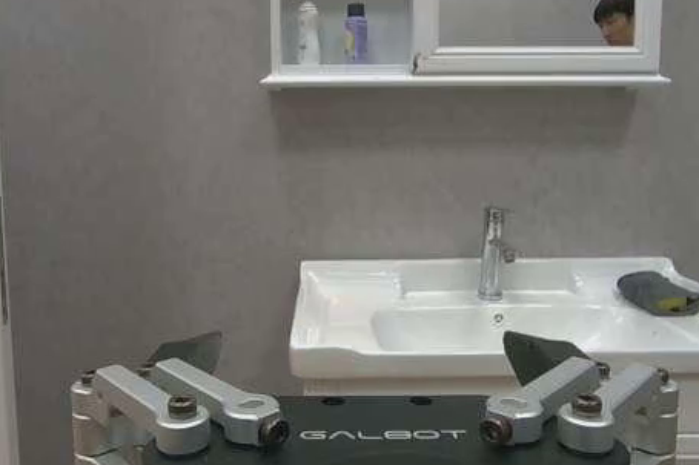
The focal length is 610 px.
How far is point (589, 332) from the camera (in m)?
1.18
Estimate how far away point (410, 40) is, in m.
1.27
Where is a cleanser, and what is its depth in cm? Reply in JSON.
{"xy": [308, 31], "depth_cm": 120.8}
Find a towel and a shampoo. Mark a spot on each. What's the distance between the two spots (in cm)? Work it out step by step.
Towel: at (659, 292), depth ≈ 113.4 cm
Shampoo: at (358, 34), depth ≈ 119.1 cm
Difference across the image ≈ 75.8 cm
Depth difference = 119.1 - 113.4 = 5.7 cm
Straight-line distance = √(difference across the image² + depth difference²) = √(75.8² + 5.7²) = 76.0 cm
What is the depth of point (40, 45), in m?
1.29
